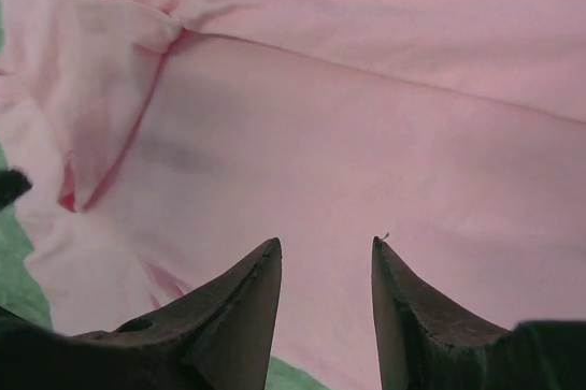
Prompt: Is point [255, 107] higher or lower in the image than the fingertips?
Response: higher

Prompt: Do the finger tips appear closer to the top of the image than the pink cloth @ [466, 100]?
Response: no

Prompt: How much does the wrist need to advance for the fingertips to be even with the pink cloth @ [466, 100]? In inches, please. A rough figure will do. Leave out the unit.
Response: 4

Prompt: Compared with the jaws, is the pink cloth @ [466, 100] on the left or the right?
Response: right

